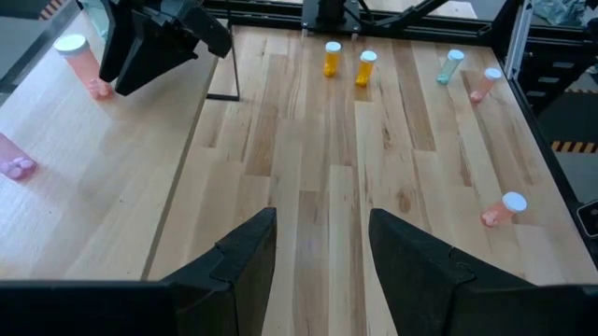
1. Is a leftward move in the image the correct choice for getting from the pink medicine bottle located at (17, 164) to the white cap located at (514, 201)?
No
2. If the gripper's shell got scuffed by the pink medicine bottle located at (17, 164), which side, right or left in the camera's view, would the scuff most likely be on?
Left
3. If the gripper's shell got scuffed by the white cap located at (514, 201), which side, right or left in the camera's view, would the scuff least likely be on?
Left
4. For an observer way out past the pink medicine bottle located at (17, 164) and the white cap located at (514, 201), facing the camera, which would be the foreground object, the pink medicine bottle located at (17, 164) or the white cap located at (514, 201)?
The white cap
